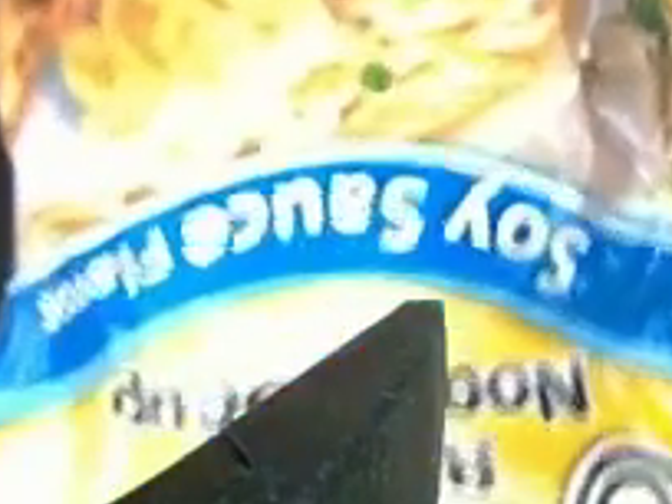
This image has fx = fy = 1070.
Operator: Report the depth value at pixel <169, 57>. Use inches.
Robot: 6.3 inches
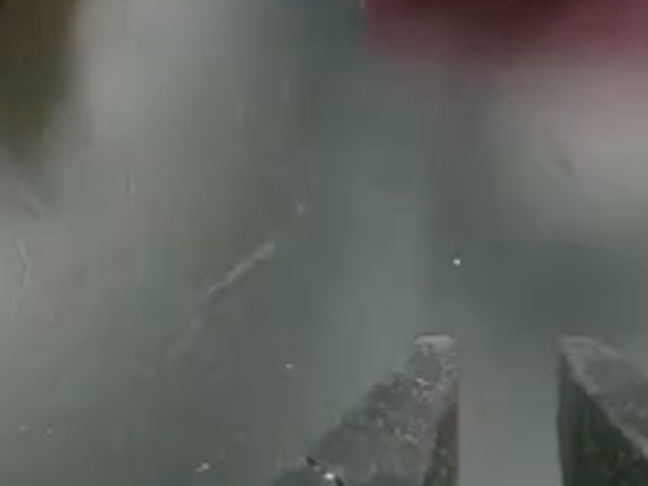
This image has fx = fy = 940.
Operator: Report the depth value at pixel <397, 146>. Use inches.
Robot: 14.7 inches
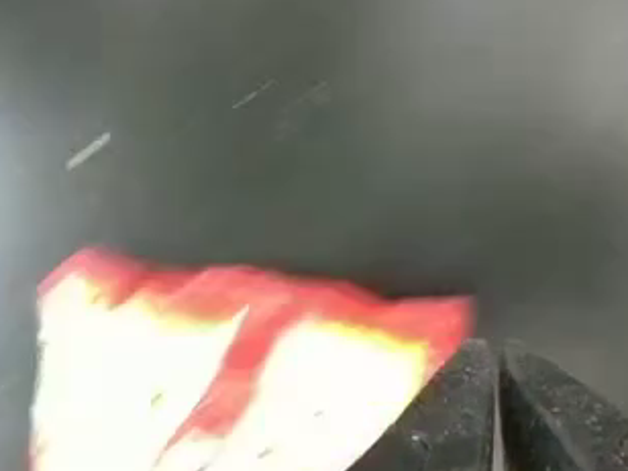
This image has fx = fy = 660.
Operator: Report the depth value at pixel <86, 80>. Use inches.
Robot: 8.3 inches
